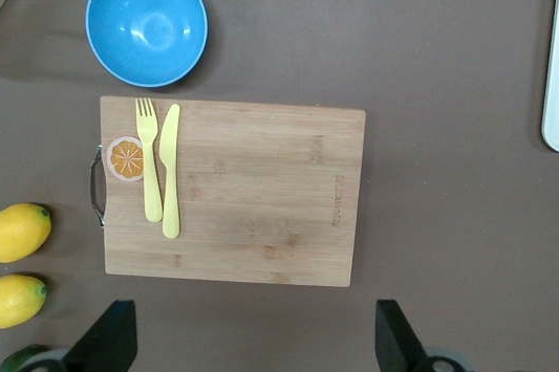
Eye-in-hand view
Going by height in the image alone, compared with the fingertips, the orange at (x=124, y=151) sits higher.
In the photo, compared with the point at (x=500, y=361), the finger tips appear higher.
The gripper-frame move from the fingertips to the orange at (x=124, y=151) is 18.8 centimetres to the left, 3.7 centimetres up and 34.6 centimetres forward.
